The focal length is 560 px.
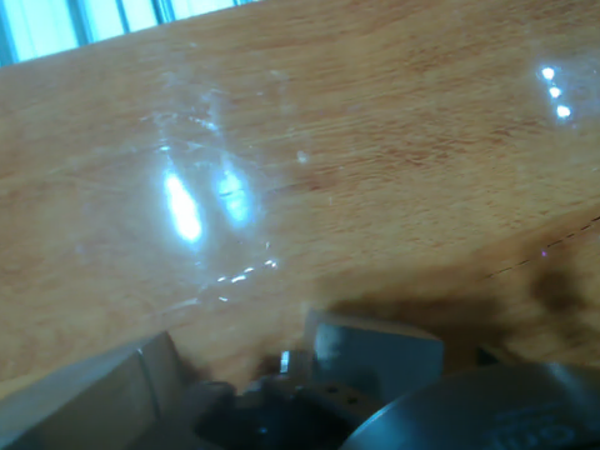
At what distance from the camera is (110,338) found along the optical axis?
30.7cm

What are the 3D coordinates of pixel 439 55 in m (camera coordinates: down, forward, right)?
(-0.098, 0.328, 0.080)

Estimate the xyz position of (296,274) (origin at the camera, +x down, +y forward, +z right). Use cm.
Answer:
(2.8, 31.6, -0.2)

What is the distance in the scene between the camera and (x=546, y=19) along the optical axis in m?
0.333

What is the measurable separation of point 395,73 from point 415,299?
130mm

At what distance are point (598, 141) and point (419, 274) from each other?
13.0 centimetres

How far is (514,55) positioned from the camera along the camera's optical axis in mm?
330

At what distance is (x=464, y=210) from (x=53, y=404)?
0.242 meters

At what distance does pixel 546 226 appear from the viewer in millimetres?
327

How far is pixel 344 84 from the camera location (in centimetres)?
32.3

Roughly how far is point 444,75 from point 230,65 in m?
0.123

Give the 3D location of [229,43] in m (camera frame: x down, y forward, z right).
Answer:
(-0.103, 0.320, -0.040)

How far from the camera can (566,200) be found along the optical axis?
0.328m

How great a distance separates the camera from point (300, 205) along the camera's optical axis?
318 millimetres

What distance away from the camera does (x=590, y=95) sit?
1.090 feet

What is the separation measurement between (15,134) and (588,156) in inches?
12.73

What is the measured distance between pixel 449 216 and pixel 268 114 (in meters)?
0.118

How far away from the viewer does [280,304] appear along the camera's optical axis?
315mm
